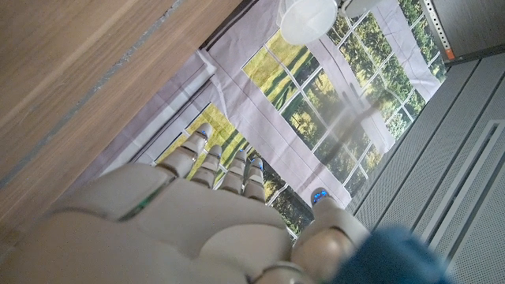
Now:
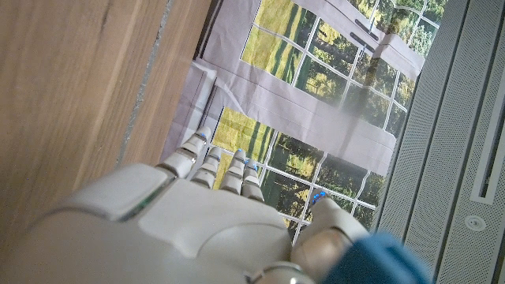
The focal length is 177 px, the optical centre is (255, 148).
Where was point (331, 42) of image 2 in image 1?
[324, 92]
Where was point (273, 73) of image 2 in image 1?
[266, 94]
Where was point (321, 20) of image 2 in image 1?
[322, 69]
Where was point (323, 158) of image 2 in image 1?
[283, 188]
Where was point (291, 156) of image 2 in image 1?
hidden
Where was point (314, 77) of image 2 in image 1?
[300, 114]
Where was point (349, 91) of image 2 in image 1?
[325, 140]
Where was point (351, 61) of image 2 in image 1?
[335, 115]
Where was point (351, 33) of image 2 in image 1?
[343, 92]
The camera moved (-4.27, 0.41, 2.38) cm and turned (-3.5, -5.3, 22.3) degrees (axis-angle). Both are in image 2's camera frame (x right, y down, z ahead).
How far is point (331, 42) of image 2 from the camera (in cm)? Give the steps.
Match in image 1: (324, 92)
Lens distortion: small, but non-square pixels can throw off triangulation
Depth by eye ≈ 62.3 cm
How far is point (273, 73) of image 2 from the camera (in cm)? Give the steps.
Match in image 1: (266, 94)
Lens distortion: small, but non-square pixels can throw off triangulation
Depth by eye ≈ 58.5 cm
